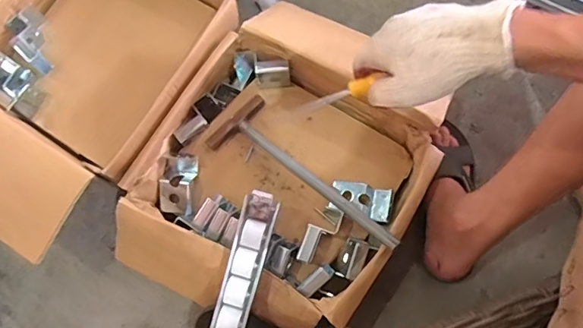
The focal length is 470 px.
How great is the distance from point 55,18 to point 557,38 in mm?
730

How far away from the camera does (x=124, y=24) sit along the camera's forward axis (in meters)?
0.740

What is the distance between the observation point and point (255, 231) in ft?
1.878

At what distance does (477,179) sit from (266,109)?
13.35 inches

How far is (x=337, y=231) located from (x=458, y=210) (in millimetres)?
162

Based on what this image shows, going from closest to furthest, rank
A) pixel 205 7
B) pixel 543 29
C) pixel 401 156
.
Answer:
pixel 543 29, pixel 401 156, pixel 205 7

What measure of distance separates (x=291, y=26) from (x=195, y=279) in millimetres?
386

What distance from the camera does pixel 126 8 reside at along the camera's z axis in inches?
29.61

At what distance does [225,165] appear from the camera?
681mm

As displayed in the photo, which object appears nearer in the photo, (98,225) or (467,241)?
(467,241)

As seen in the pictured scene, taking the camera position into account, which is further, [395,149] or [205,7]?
[205,7]

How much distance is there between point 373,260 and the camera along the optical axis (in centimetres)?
57.1

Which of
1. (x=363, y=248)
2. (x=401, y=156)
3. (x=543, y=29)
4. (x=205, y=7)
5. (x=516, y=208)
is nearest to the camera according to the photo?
(x=543, y=29)

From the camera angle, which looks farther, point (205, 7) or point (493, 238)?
point (205, 7)

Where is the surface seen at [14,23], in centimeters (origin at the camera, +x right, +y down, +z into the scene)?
(-43.0, -21.7, 72.6)

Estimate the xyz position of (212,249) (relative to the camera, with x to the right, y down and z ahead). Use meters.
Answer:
(-0.100, 0.109, 0.599)

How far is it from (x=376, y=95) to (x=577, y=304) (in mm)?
268

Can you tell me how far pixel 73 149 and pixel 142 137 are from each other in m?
0.138

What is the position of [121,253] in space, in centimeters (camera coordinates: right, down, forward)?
(-24.7, 13.0, 68.1)

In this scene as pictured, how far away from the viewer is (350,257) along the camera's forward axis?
0.621 metres

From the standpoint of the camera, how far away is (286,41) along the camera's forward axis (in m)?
0.656

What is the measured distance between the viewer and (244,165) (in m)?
0.682

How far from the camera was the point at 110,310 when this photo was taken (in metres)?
0.687
